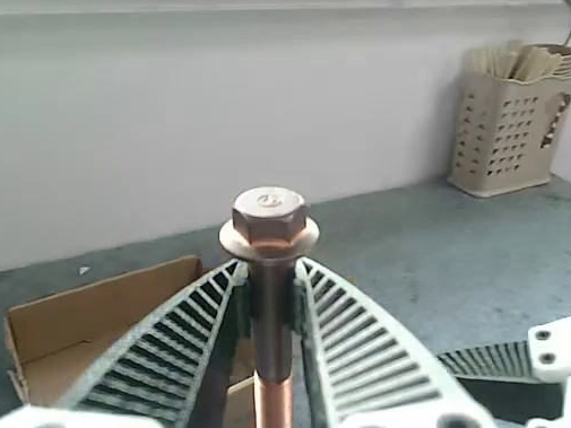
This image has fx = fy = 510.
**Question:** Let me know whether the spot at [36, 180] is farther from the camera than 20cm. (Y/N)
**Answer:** Y.

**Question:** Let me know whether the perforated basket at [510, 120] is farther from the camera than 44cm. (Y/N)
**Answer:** Y.

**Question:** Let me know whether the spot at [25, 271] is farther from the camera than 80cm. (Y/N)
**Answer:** N.

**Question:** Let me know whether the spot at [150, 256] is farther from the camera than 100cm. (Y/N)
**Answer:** N.

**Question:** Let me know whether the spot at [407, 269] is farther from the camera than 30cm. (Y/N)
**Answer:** Y.

